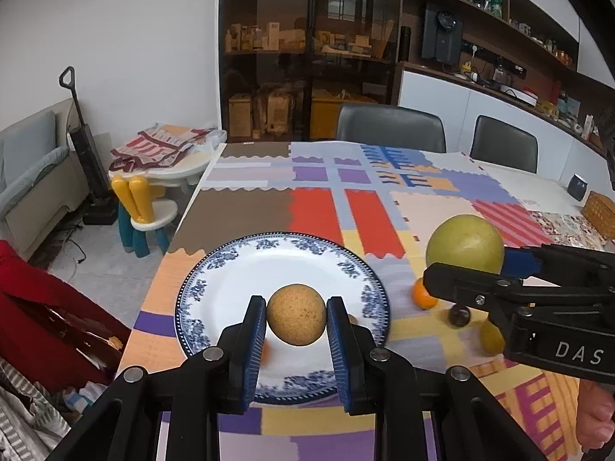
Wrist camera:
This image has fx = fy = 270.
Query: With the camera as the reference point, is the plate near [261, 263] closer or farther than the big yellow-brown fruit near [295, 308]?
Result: farther
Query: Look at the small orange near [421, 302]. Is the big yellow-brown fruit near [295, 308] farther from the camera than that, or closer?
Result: closer
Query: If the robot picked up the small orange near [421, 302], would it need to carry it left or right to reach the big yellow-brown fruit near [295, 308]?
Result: left
